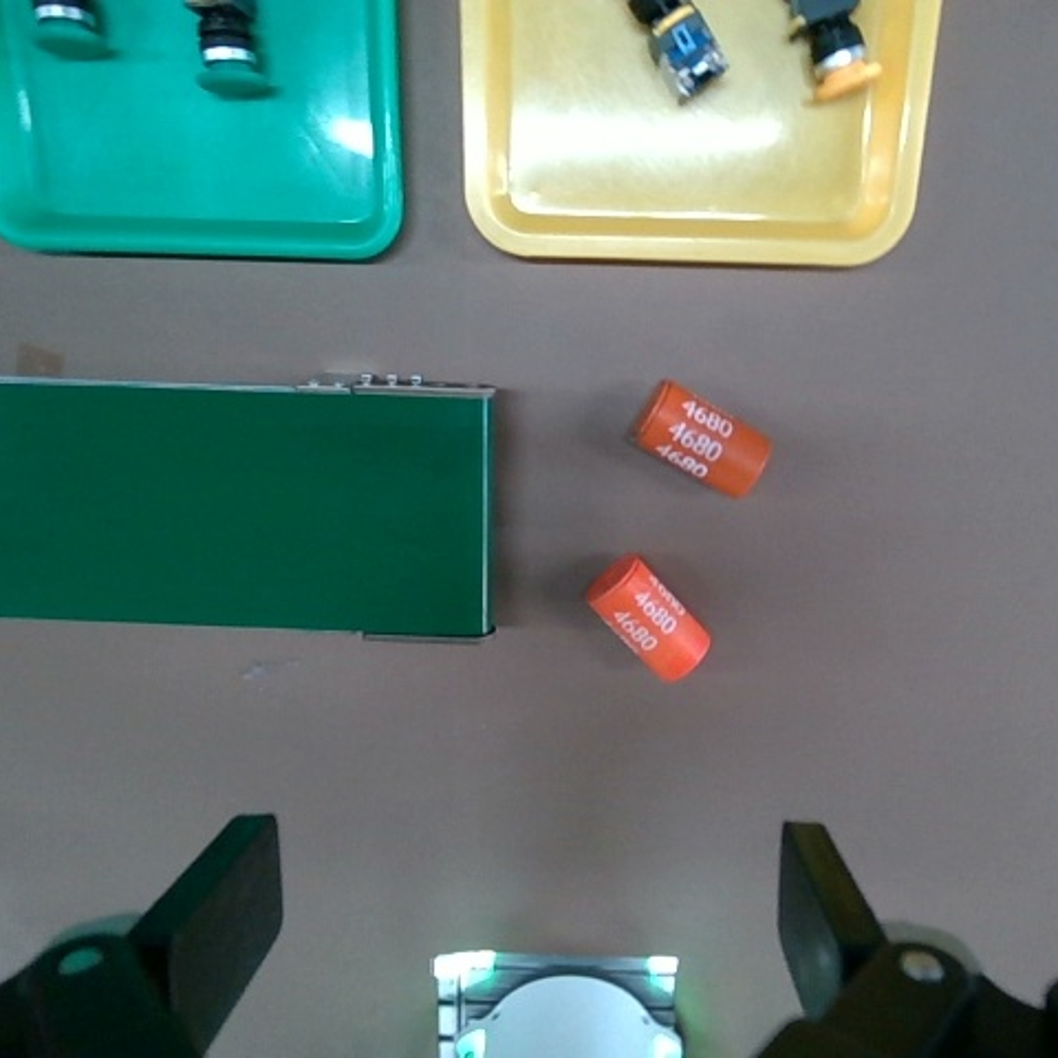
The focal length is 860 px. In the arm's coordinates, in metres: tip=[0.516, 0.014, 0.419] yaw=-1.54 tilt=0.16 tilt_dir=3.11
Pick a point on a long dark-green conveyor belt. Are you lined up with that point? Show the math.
Long dark-green conveyor belt: pixel (179, 501)
Going straight down, the gripper lands at: (577, 450)
Error right in the image ≈ -0.238 m
Error up in the image ≈ -0.015 m
Image right, in the arm's axes = (cos(yaw), sin(yaw)) = (cos(-1.54), sin(-1.54)) = (0.031, -1.000)
Image up, in the arm's axes = (-sin(yaw), cos(yaw)) = (1.000, 0.031)
Move = error right × image right + error up × image up = -0.238 × (0.031, -1.000) + (-0.015) × (1.000, 0.031) = (-0.022, 0.238) m
New position = tip + move = (0.516, 0.014) + (-0.022, 0.238) = (0.494, 0.252) m
Length of the move = √((-0.022)² + 0.238²) = 0.239 m
Lined up (within 0.02 m)? 0.239 ≥ 0.02, so no
